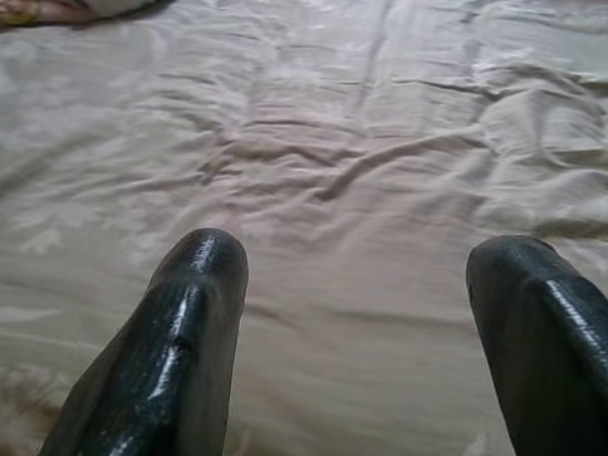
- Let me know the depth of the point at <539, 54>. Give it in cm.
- Roughly 71.6 centimetres from the viewpoint.
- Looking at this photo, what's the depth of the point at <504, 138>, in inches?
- Roughly 21.7 inches from the viewpoint.
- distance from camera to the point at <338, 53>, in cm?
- Around 70.4 centimetres.
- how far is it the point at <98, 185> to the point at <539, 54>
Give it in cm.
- It's about 62.0 centimetres.
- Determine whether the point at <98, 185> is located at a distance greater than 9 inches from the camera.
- Yes
